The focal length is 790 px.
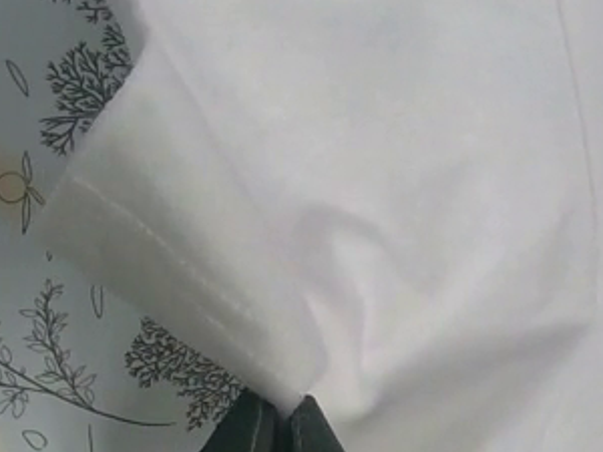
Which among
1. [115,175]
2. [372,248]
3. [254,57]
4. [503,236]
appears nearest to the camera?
[115,175]

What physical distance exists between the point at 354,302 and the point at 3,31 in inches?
4.15

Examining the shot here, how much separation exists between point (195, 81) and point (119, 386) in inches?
3.01

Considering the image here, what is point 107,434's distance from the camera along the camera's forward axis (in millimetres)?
195

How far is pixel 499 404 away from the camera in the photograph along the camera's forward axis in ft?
0.757

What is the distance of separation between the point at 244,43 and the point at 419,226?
6.8cm

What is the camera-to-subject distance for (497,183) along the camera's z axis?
0.737 ft

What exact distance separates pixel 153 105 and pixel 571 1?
123mm

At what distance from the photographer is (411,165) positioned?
21.0cm

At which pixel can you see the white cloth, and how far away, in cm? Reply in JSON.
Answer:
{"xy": [360, 169], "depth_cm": 20.3}

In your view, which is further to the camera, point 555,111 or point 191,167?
point 555,111

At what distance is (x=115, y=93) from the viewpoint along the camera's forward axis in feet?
0.524

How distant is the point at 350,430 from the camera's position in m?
0.213

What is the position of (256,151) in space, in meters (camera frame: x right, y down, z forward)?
(-0.011, -0.017, 0.189)

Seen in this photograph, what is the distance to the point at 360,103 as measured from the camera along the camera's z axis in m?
0.199

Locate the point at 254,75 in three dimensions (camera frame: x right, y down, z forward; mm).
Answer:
(-11, -34, 184)

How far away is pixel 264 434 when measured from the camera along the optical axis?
117mm

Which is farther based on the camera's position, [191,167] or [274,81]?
[274,81]
